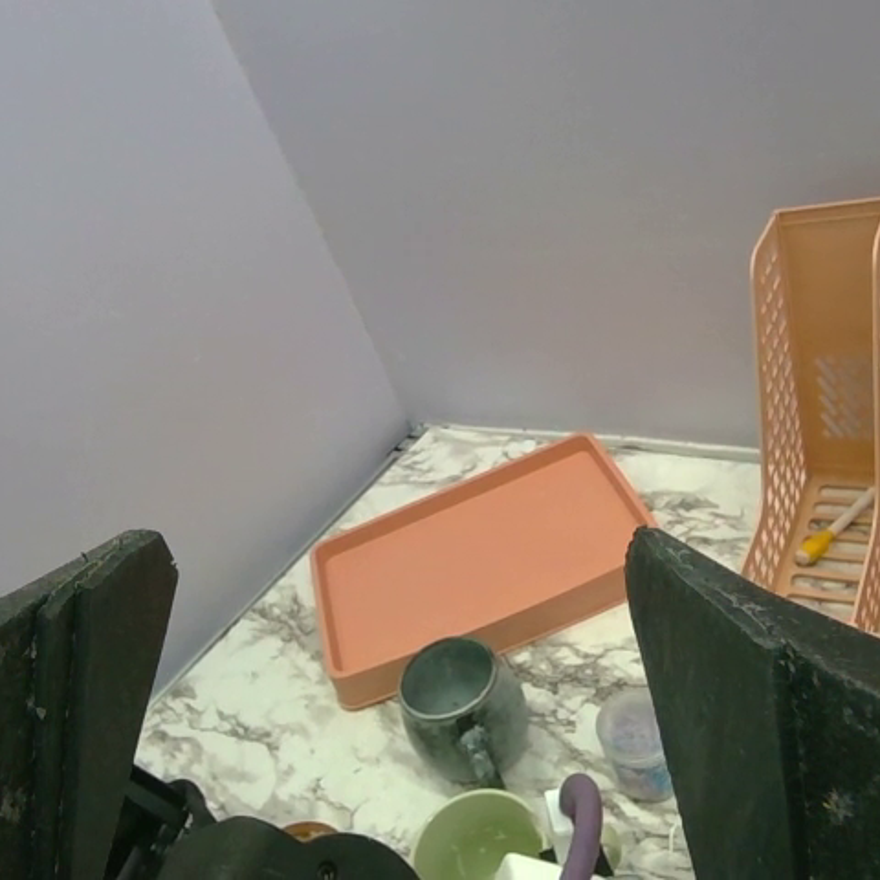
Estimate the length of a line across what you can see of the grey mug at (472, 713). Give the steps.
Actual span ≈ 9.4 cm
Edges: (404, 713), (527, 713)
Span in pixels = 527 - 404 = 123 px
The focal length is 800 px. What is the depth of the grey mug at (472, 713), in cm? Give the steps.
Depth = focal length × actual span / span in pixels = 800 × 9.4 / 123 = 61.1 cm
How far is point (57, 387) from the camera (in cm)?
78.9
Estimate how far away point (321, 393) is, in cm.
104.4
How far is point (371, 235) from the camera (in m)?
0.972
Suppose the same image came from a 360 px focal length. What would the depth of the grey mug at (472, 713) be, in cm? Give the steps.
Depth = focal length × actual span / span in pixels = 360 × 9.4 / 123 = 27.5 cm
